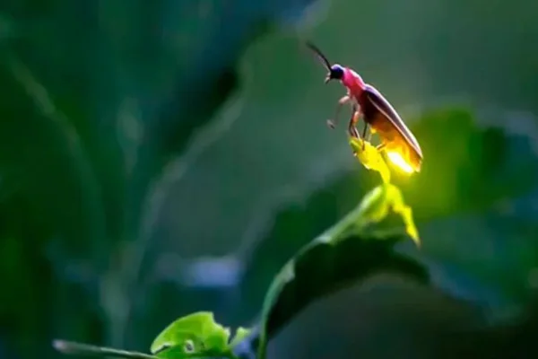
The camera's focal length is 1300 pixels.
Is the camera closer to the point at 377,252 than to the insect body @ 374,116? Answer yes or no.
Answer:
No.
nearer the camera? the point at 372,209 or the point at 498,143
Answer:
point at 372,209
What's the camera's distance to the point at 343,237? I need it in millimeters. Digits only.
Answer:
142
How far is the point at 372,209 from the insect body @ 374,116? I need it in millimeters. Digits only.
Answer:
16
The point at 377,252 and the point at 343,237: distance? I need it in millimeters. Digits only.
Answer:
11
